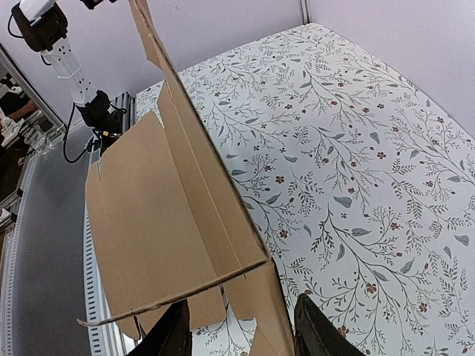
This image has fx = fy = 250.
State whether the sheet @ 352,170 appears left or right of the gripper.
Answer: right
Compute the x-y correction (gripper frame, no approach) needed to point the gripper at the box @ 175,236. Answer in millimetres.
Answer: left by 92 millimetres and down by 141 millimetres
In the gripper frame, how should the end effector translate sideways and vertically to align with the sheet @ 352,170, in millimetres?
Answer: right by 204 millimetres and down by 80 millimetres
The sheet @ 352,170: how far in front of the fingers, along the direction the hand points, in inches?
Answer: 12.8 inches
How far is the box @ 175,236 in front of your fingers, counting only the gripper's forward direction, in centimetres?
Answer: 22.4 centimetres
